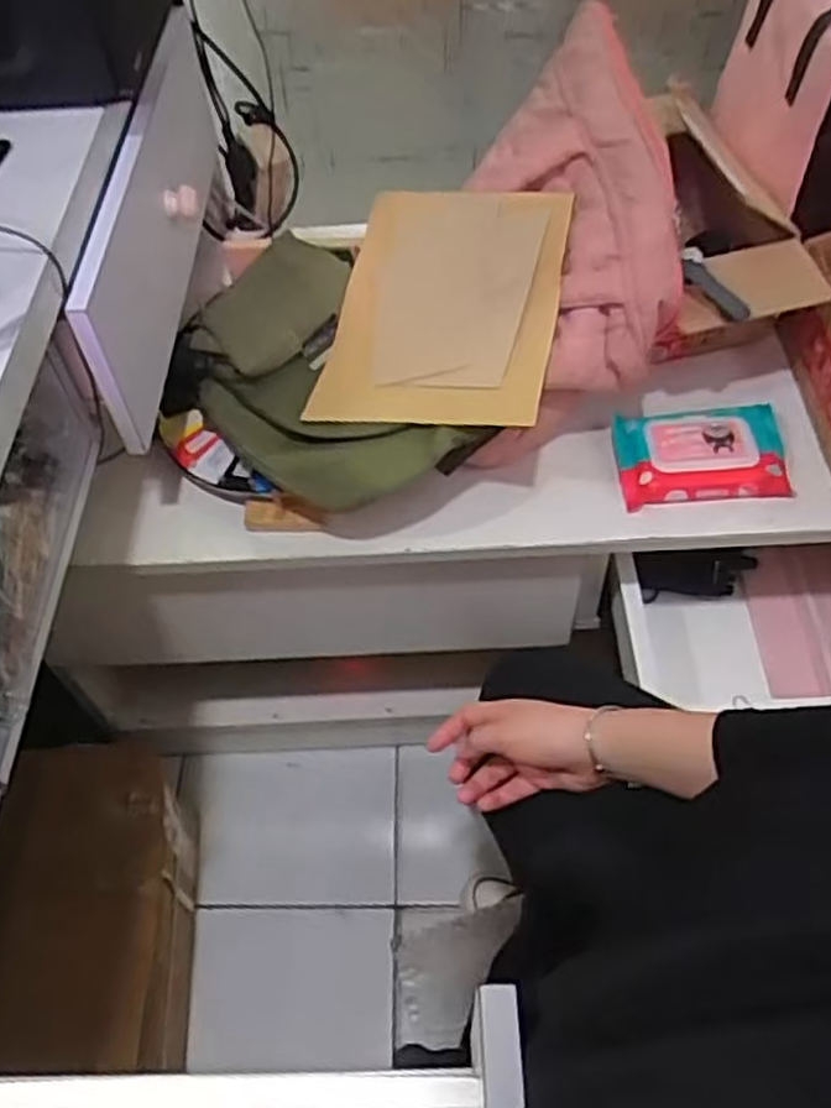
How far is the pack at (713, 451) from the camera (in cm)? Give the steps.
Edges: (616, 466), (785, 450)
Physical span: about 15.4 cm
Span in pixels = sqrt((785 - 616)^2 + (466 - 450)^2) = 170 px
Focal length: about 880 px
Depth = focal length * physical span / span in pixels = 880 * 15.4 / 170 = 79.7 cm
